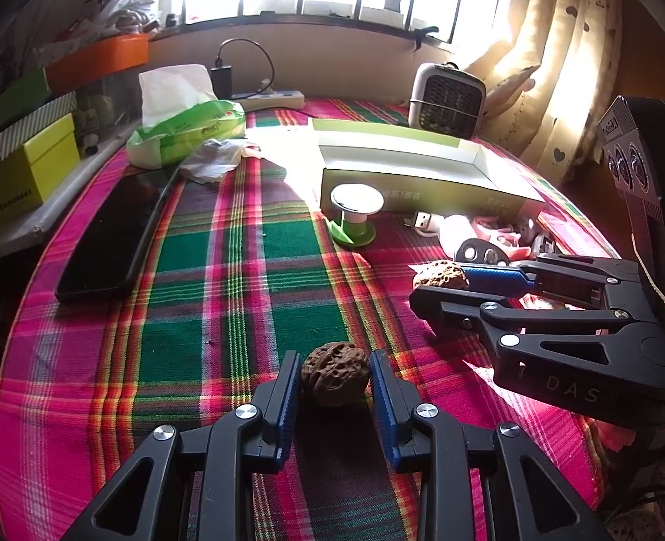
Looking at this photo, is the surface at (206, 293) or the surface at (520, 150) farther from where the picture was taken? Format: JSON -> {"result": "surface at (520, 150)"}
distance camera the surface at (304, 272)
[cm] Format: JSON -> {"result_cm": 17.0}
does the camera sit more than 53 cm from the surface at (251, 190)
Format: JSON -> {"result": false}
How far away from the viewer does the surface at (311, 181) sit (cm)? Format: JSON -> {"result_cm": 24.5}
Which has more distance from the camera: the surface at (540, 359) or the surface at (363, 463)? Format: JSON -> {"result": "surface at (363, 463)"}
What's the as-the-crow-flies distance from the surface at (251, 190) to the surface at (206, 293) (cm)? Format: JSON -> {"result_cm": 11.5}
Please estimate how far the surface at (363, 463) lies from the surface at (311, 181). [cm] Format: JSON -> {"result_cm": 22.3}
